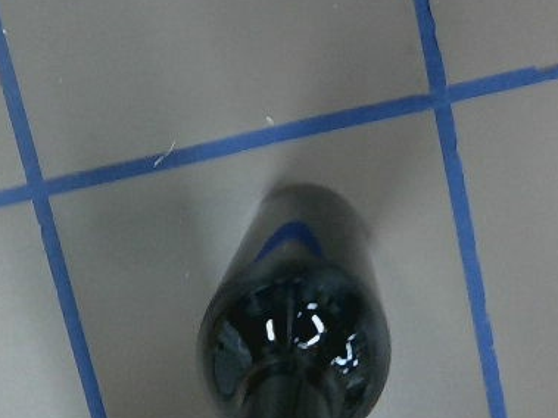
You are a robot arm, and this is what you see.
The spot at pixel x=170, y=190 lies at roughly 403 millimeters from the camera.
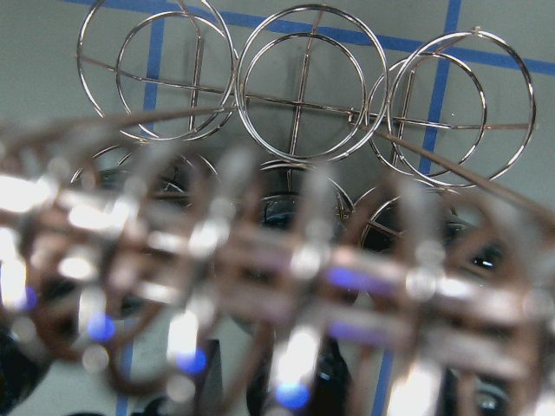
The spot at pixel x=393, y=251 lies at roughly 213 millimeters from the camera.
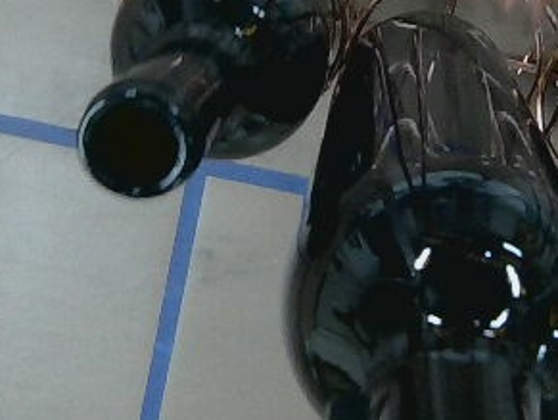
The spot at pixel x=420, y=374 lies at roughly 151 millimeters from the camera.
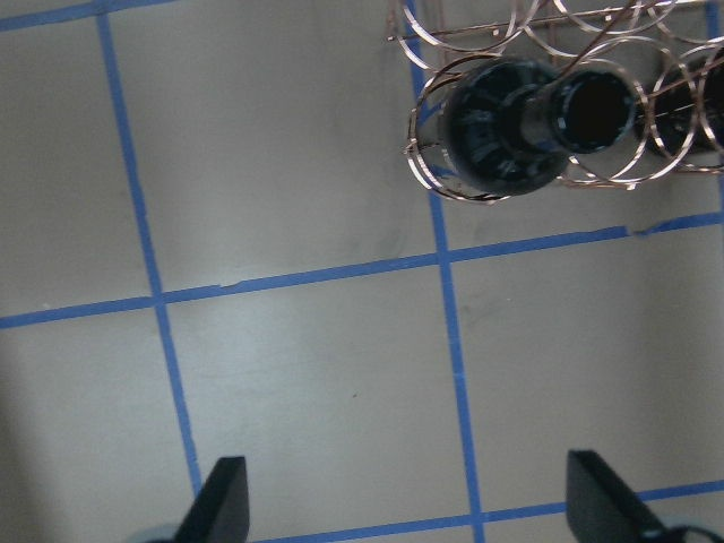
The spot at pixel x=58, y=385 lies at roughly 458 millimeters from the camera.
